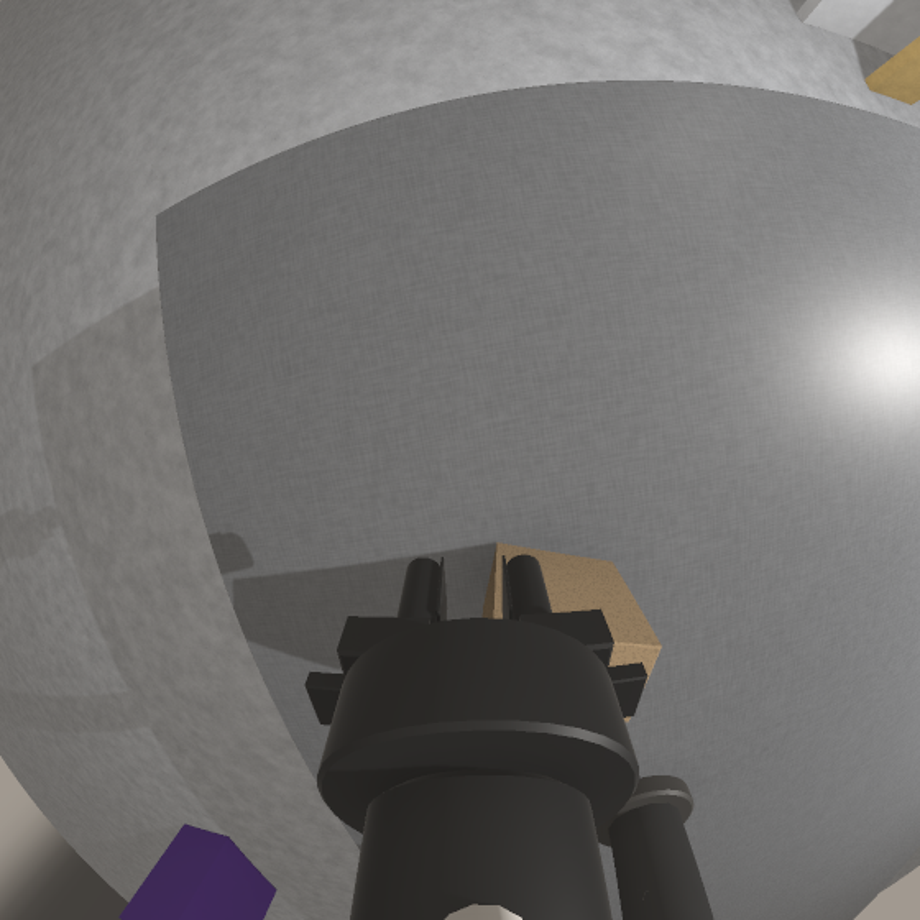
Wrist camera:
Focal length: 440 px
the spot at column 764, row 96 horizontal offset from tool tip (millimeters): right: 205
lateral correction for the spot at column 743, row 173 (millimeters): right: 171
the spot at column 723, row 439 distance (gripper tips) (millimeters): 175
